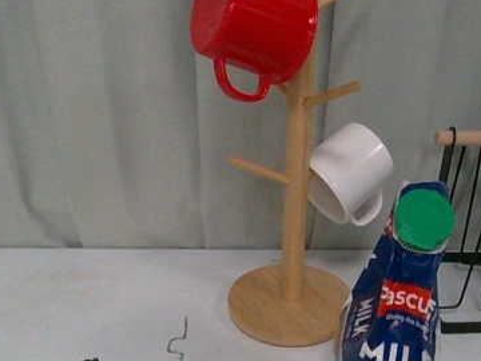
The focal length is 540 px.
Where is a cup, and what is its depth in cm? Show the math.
Position in the image: (352, 165)
Edges: (333, 220), (363, 126)
Span in pixels = √((363 − 333)² + (220 − 126)²) = 99 px
Actual span ≈ 9.0 cm
Depth = focal length × actual span ÷ span in pixels = 540 × 9.0 ÷ 99 = 49.1 cm
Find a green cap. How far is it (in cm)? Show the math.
Position in the image: (422, 211)
Edges: (394, 219), (454, 219)
Span in pixels = 454 − 394 = 60 px
Actual span ≈ 3.0 cm
Depth = focal length × actual span ÷ span in pixels = 540 × 3.0 ÷ 60 = 27.0 cm
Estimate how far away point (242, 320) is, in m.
0.50
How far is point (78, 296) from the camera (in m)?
0.55
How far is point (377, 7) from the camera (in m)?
0.46
